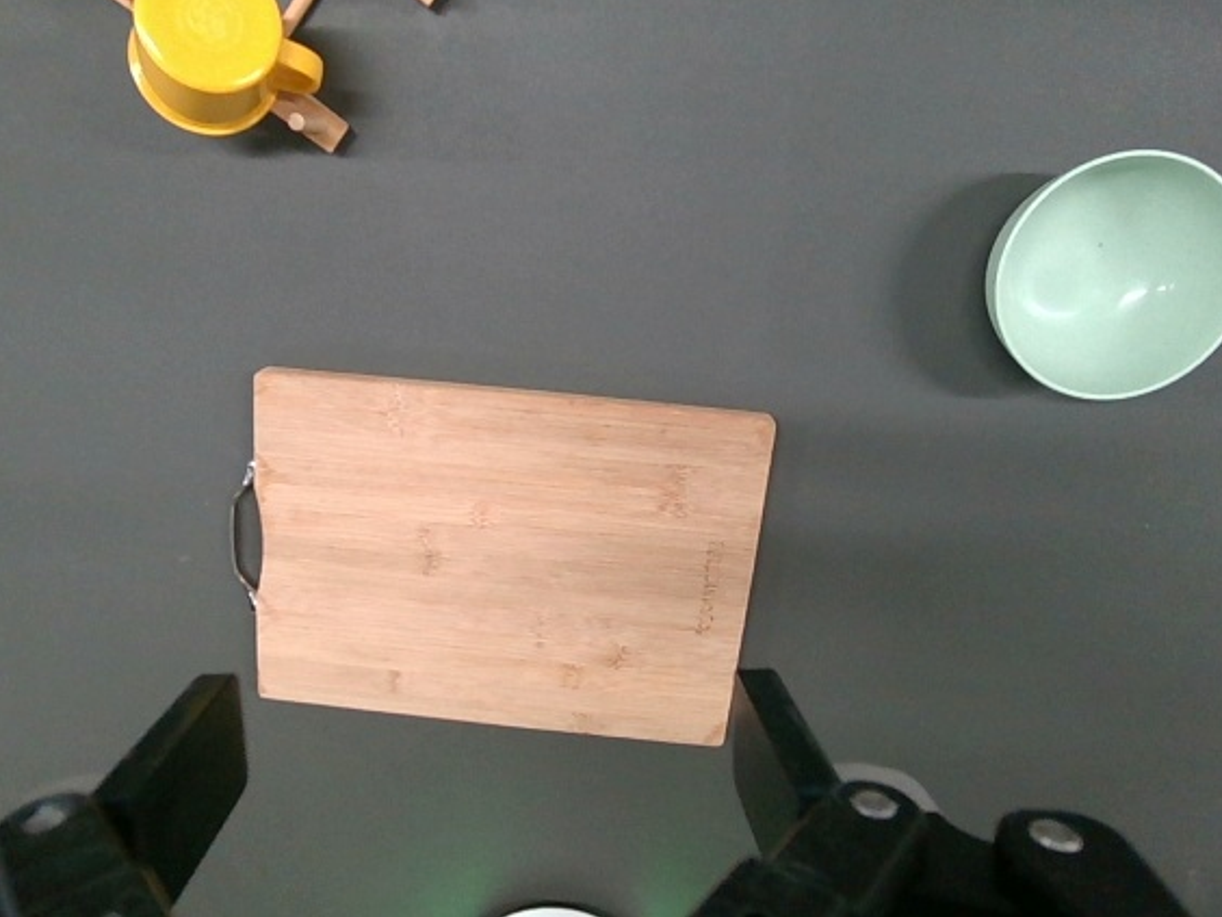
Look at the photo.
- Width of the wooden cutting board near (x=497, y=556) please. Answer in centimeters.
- 32.3 cm
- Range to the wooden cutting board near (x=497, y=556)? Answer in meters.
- 0.553 m
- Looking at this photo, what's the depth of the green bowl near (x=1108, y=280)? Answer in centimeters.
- 48.9 cm
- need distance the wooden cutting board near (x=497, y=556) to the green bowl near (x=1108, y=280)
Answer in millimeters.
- 406 mm
